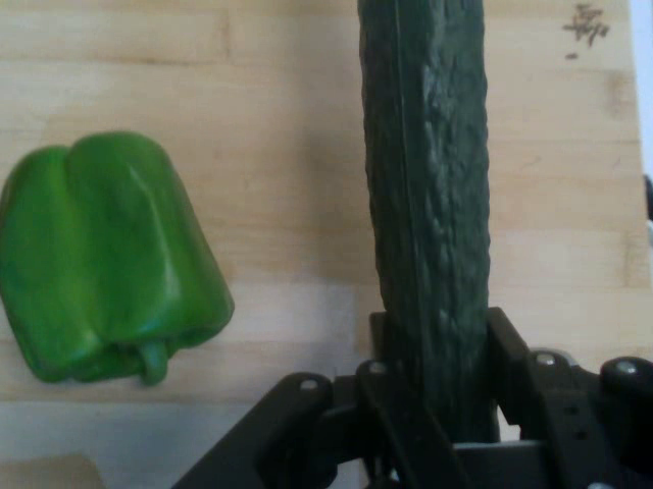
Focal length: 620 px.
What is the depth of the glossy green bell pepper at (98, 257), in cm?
22.1
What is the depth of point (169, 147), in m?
0.260
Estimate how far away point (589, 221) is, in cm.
26.4
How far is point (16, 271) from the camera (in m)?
0.201
